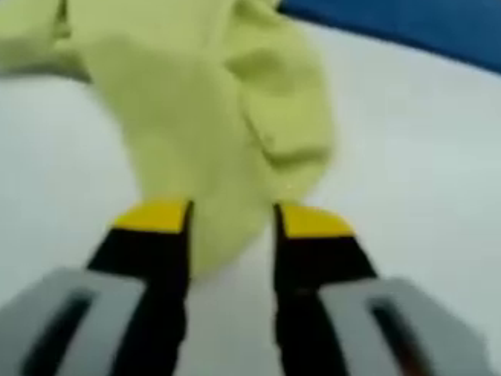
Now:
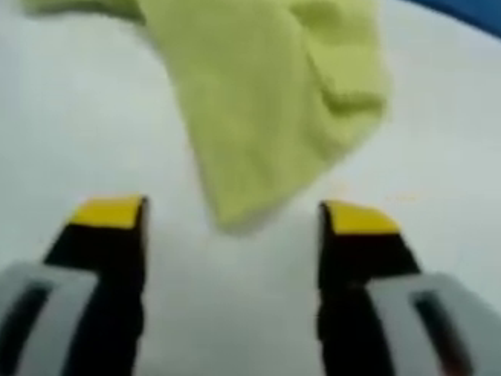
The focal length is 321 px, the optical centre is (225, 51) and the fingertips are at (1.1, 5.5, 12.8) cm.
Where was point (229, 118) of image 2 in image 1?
[177, 181]
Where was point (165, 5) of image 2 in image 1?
[112, 69]
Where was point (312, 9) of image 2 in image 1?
[253, 60]
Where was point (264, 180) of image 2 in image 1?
[208, 241]
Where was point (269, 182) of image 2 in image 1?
[212, 243]
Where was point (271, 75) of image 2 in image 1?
[210, 138]
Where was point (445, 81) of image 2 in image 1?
[399, 119]
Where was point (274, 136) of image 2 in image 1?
[216, 199]
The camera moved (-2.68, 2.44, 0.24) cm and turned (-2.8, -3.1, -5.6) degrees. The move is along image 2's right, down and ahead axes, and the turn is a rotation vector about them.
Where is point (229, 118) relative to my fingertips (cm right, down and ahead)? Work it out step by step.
Match in image 1: (177, 181)
Lens distortion: too large to triangulate
Depth by eye ≈ 15.6 cm
Right of the camera = (x - centre x) × depth / focal length = (229 - 225) × 15.6 / 321 = 0.2 cm
Down from the camera = (y - centre y) × depth / focal length = (118 - 51) × 15.6 / 321 = 3.3 cm
From the fingertips = (right, down, depth) - fingertips = (0.2, 3.3, 15.6) - (1.1, 5.5, 12.8) = (-0.9, -2.2, 2.8) cm
Would closing now pinch that exact spot? no
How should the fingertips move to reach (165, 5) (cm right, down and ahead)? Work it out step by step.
Match in image 1: (112, 69)
Lens distortion: too large to triangulate
Depth by eye ≈ 21.6 cm
Right of the camera = (x - centre x) × depth / focal length = (165 - 225) × 21.6 / 321 = -4.0 cm
Down from the camera = (y - centre y) × depth / focal length = (5 - 51) × 21.6 / 321 = -3.1 cm
From the fingertips = (right, down, depth) - fingertips = (-4.0, -3.1, 21.6) - (1.1, 5.5, 12.8) = (-5.1, -8.6, 8.8) cm
Would closing now pinch that exact spot? no
